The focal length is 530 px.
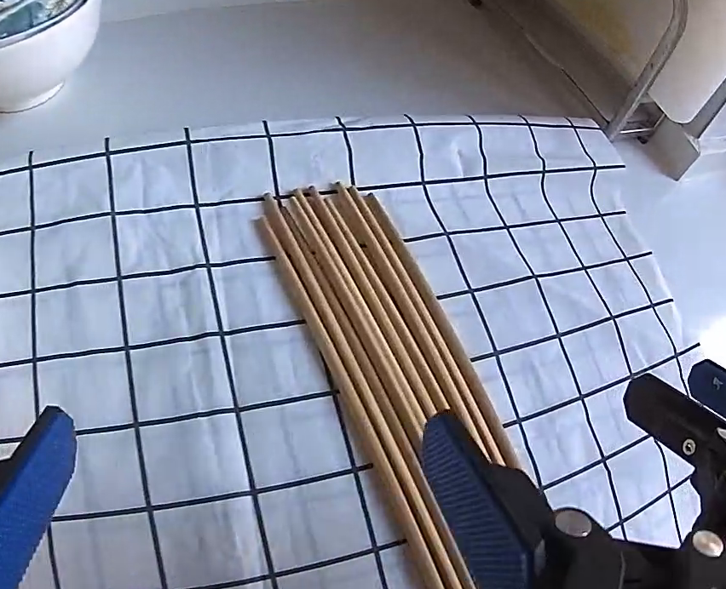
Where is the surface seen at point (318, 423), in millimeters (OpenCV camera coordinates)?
(-20, 60, 238)

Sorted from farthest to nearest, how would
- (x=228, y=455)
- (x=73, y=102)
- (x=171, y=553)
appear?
1. (x=73, y=102)
2. (x=228, y=455)
3. (x=171, y=553)

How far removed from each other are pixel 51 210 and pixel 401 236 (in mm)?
201

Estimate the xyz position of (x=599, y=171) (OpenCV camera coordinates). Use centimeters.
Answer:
(18.1, -8.8, 35.7)

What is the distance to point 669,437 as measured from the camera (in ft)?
0.50

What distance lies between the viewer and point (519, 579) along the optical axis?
0.239ft

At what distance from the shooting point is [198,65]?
343 mm

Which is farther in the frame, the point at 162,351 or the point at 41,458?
the point at 162,351

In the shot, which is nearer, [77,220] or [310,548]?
[310,548]

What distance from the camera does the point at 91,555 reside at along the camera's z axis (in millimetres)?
181

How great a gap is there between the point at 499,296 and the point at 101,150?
24.5 cm

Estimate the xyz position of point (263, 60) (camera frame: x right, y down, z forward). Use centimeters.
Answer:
(-6.9, -17.7, 36.1)

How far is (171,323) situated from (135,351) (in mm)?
23

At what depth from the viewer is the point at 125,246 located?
0.25 m

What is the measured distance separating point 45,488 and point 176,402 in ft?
0.47

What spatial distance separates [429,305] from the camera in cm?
28.2

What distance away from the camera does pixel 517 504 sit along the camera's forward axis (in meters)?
0.09

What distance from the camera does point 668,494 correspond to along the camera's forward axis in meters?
0.27

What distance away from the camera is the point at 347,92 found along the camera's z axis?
0.36 meters

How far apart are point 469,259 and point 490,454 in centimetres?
11.7

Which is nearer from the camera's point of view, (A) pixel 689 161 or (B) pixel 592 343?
(B) pixel 592 343

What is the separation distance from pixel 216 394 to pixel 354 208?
0.436 ft

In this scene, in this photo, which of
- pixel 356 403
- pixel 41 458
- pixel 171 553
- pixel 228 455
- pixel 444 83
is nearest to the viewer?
pixel 41 458
